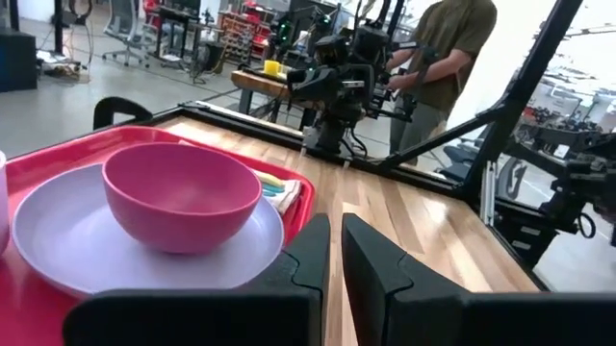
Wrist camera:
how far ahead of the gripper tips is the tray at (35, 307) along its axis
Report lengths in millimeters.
94 mm.
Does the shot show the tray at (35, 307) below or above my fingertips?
Below.
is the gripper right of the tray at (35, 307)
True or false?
True.
